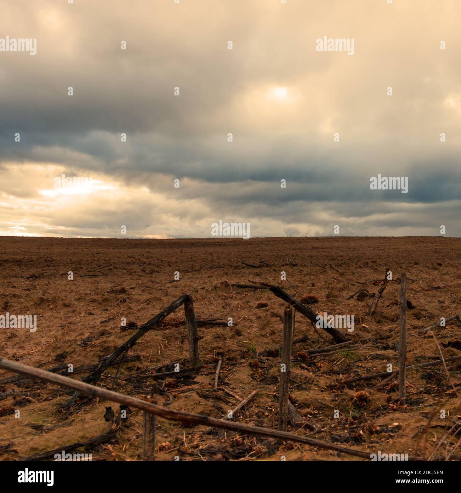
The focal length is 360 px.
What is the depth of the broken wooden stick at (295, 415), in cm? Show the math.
Endpoints: (288, 401), (302, 426)
Real size: about 37.4 cm
Size in the image = sqrt((302 - 288)^2 + (426 - 401)^2) = 29 px
Depth = focal length * real size / size in the image = 360 * 37.4 / 29 = 464.3 cm
